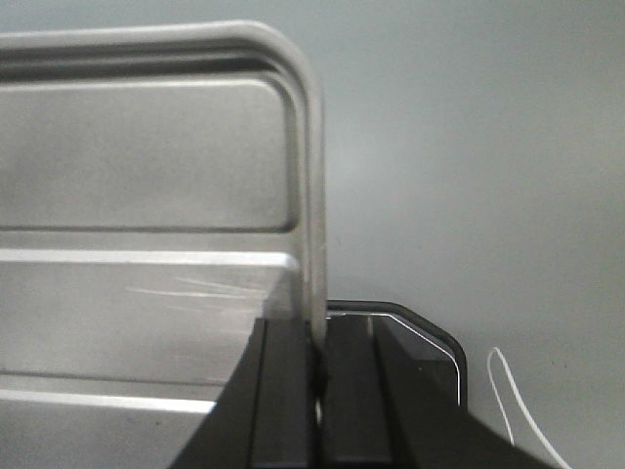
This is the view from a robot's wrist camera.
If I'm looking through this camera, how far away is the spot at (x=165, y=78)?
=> It's about 125mm away.
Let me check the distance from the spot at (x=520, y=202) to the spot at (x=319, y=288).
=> Roughly 869mm in a straight line.
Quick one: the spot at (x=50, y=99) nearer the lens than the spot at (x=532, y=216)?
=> Yep
